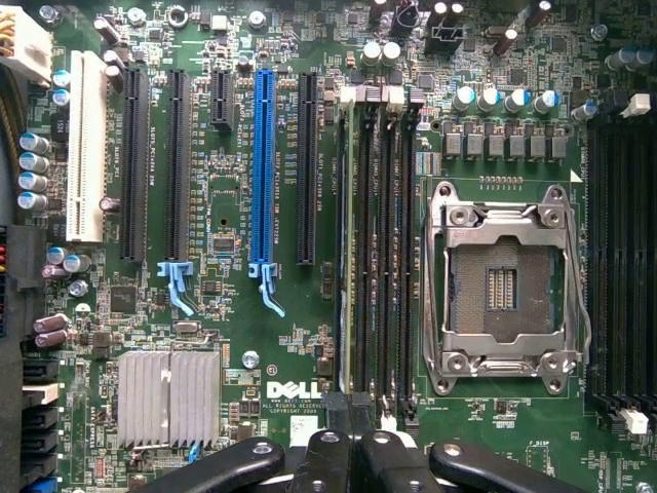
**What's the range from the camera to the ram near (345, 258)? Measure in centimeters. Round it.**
18

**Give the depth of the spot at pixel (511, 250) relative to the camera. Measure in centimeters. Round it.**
20

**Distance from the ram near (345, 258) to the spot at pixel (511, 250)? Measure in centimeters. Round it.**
8

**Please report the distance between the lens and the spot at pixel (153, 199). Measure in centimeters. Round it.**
19

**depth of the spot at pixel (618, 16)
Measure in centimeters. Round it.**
20

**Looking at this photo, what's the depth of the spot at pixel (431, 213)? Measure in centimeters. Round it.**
20

